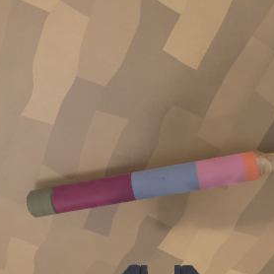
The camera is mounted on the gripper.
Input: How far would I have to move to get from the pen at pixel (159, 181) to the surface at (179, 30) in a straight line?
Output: It's about 5.2cm.
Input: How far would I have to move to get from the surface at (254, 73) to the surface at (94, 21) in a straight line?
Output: It's about 5.5cm.
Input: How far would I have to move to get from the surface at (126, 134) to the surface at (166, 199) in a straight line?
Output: It's about 3.2cm.
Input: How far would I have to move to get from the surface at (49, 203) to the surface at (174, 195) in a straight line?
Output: It's about 4.9cm.
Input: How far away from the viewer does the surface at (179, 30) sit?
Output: About 11.9cm.
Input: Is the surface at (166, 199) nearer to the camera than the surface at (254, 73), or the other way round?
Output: Closer: the surface at (254, 73)
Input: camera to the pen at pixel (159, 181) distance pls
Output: Roughly 13.1cm.
